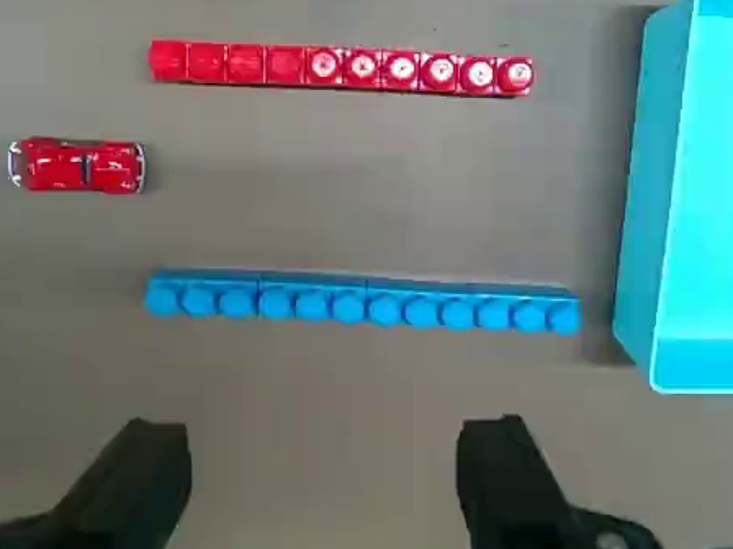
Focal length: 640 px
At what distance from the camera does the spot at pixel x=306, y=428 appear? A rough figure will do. 0.62 m
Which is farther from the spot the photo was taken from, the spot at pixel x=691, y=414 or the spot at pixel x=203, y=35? the spot at pixel x=691, y=414
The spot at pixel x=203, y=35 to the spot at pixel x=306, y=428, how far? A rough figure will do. 0.37 m
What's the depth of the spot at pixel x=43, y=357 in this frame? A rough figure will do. 0.60 m
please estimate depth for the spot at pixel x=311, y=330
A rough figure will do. 0.60 m
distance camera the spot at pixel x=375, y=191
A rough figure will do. 0.57 m
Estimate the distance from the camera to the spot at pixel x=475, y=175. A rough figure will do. 0.56 m
